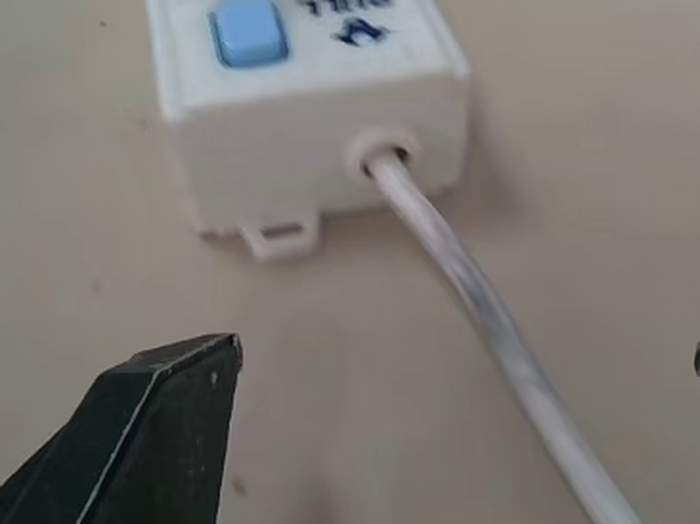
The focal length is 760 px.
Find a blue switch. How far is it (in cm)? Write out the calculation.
Location: (243, 29)
Endpoints: (214, 39), (281, 22)
Size in the image = sqrt((281 - 214)**2 + (39 - 22)**2) = 69 px
True size ~ 1.3 cm
Depth = focal length * true size / size in the image = 760 * 1.3 / 69 = 14.3 cm
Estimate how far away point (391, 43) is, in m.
0.148
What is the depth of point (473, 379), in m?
0.137
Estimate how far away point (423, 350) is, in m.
0.141
